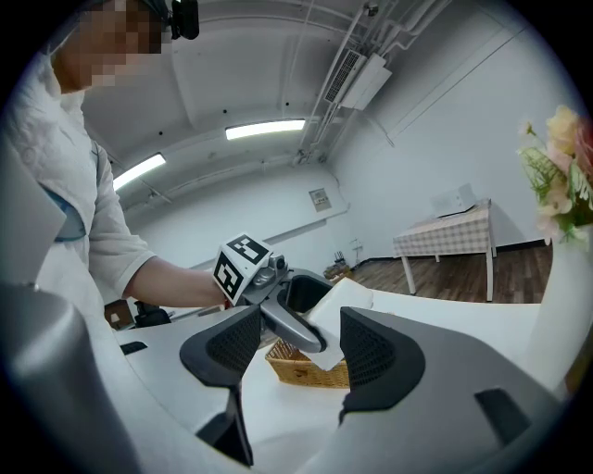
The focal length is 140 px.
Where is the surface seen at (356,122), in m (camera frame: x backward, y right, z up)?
(-2.250, 1.187, 2.301)

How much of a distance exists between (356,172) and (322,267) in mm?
2303

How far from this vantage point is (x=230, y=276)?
175 millimetres

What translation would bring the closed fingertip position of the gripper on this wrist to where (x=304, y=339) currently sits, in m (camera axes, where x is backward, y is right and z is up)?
(-0.025, 0.015, -0.058)

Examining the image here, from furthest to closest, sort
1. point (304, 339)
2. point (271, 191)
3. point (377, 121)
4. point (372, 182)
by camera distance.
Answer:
1. point (271, 191)
2. point (372, 182)
3. point (377, 121)
4. point (304, 339)

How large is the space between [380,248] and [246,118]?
374.2 centimetres

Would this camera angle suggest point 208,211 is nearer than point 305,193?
Yes

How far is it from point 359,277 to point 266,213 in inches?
95.51

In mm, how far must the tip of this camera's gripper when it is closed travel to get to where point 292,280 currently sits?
129

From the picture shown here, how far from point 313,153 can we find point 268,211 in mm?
1817

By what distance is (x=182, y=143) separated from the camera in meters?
1.579

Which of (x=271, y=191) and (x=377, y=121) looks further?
(x=271, y=191)

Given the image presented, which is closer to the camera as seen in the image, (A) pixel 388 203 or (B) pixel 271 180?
(A) pixel 388 203

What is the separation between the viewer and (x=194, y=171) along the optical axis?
231.8 centimetres

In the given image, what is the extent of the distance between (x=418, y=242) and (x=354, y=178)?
2314 mm

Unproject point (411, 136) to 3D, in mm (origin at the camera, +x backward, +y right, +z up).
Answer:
(-1489, 1722, 1508)

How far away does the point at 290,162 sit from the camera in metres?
3.266

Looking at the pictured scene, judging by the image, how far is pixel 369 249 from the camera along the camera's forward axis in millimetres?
3319

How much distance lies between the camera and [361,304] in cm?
16.8

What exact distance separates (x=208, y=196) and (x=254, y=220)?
1193mm

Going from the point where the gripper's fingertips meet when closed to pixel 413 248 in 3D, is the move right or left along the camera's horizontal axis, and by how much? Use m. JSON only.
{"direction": "right", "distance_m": 1.205}

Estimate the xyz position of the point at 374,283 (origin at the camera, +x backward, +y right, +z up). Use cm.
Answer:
(-218.7, 134.0, -81.7)

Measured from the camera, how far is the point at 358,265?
3.454 metres

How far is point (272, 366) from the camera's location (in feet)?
0.908

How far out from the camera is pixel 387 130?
178.7 cm

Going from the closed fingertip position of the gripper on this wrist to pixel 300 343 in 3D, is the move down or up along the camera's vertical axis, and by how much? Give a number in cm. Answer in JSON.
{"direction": "down", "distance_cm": 6.6}

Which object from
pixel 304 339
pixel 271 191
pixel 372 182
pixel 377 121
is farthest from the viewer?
pixel 271 191
